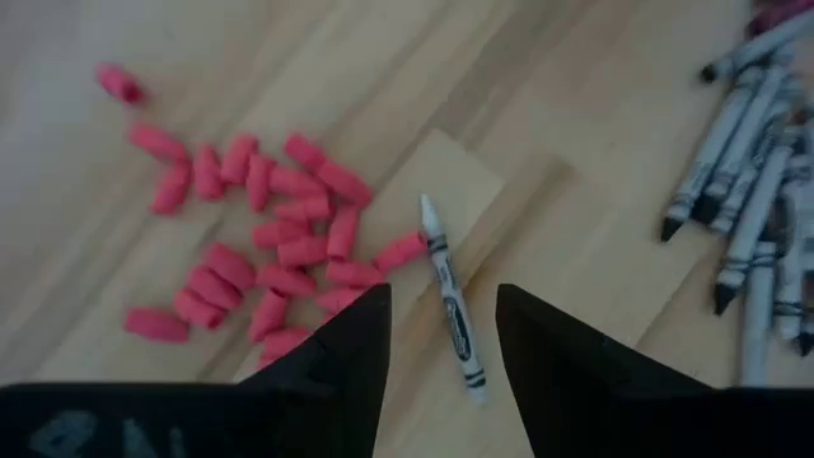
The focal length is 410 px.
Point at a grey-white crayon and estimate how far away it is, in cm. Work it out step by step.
Position in the image: (730, 279)
Edge pixels: (717, 313), (789, 126)
Apparent span = √((789 − 717)² + (313 − 126)²) = 200 px
True span ≈ 9.2 cm
Distance from the camera = focal length × true span ÷ apparent span = 410 × 9.2 ÷ 200 = 18.9 cm
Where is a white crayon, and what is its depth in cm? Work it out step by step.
Position in the image: (790, 190)
Edge pixels: (785, 340), (795, 156)
Apparent span = √((795 − 785)² + (340 − 156)²) = 184 px
True span ≈ 8.4 cm
Distance from the camera = focal length × true span ÷ apparent span = 410 × 8.4 ÷ 184 = 18.7 cm
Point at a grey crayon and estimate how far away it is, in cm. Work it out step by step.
Position in the image: (735, 103)
Edge pixels: (662, 240), (755, 68)
Apparent span = √((755 − 662)² + (240 − 68)²) = 196 px
True span ≈ 9.0 cm
Distance from the camera = focal length × true span ÷ apparent span = 410 × 9.0 ÷ 196 = 18.8 cm
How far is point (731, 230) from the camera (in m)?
0.189
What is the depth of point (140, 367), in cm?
18.0
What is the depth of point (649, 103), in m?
0.191
